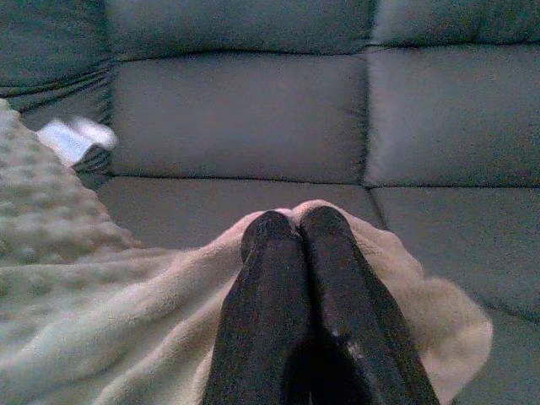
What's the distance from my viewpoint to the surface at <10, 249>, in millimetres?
124
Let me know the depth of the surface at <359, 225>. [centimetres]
12
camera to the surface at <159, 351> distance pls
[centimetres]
9
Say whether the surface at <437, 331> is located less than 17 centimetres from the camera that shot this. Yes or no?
Yes
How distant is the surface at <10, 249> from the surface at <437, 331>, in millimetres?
145
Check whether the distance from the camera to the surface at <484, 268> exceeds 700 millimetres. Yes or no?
No
